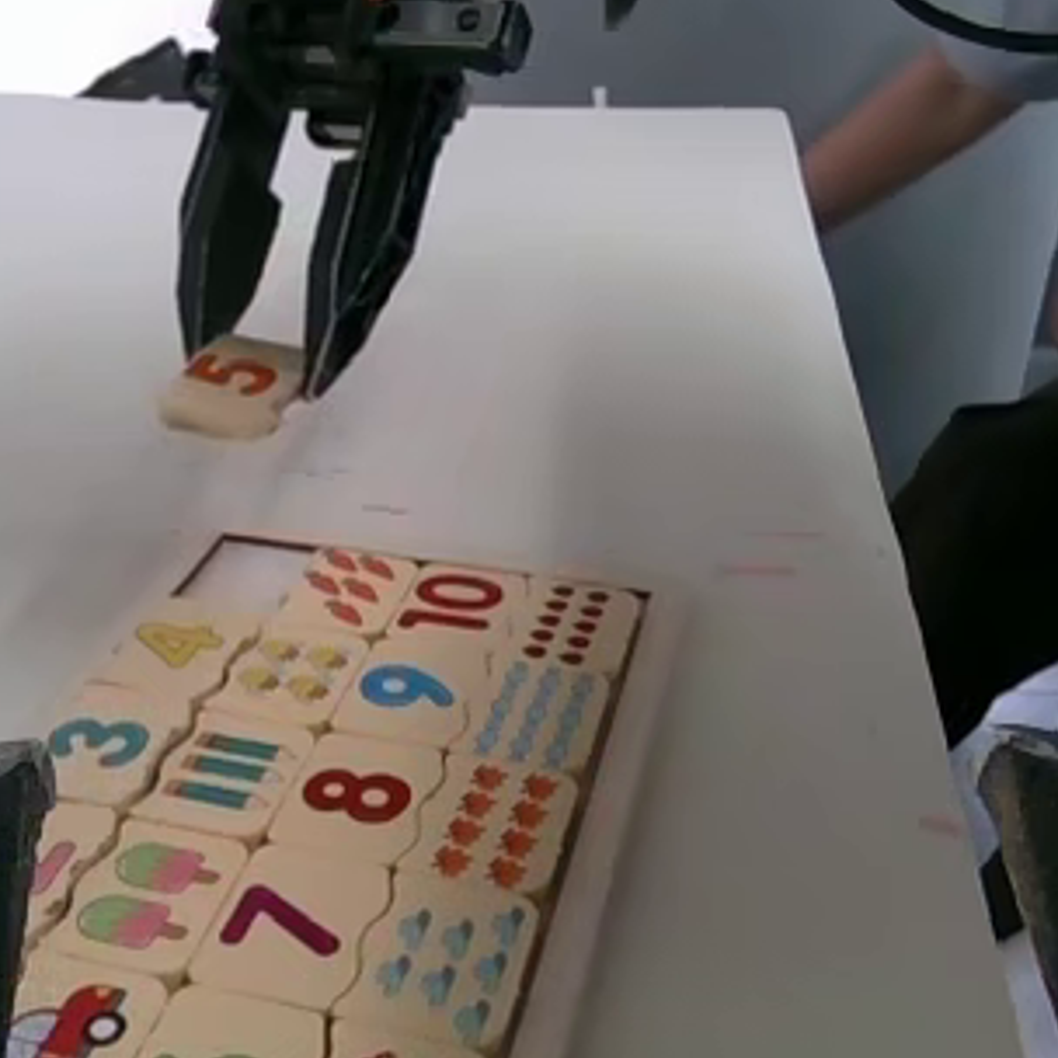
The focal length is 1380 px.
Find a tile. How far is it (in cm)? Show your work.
Location: (234, 384)
Edge pixels: (175, 379), (299, 398)
Size in the image = sqrt((299 - 175)^2 + (398 - 379)^2) = 125 px
True size: about 3.2 cm
Depth = focal length * true size / size in the image = 1380 * 3.2 / 125 = 35.3 cm
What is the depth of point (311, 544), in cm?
36.1
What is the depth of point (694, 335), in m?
0.48
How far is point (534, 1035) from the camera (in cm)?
22.4
